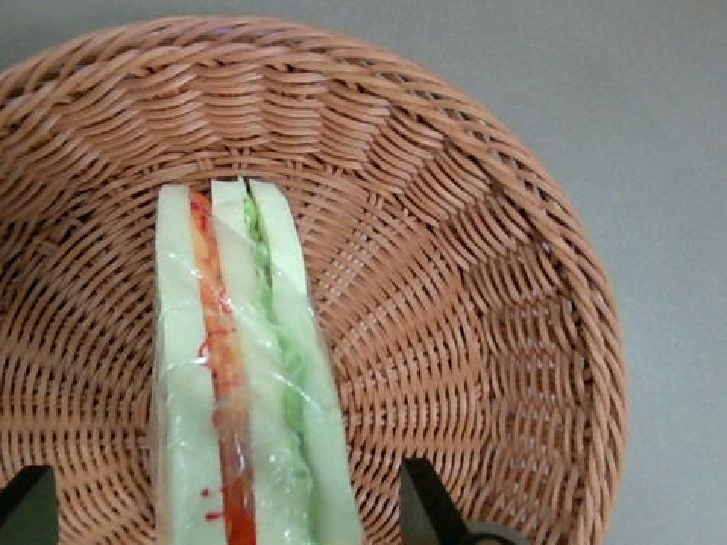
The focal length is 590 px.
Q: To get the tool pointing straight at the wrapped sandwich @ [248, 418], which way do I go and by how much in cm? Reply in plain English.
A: Approximately 0.4 cm left and 1.6 cm up.
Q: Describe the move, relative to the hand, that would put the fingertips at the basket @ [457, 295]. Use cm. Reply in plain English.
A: Looks like 7.6 cm right, 2.8 cm up and 9.1 cm forward.
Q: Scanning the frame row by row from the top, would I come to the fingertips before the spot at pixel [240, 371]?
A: No.
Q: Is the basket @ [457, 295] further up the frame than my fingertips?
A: Yes.
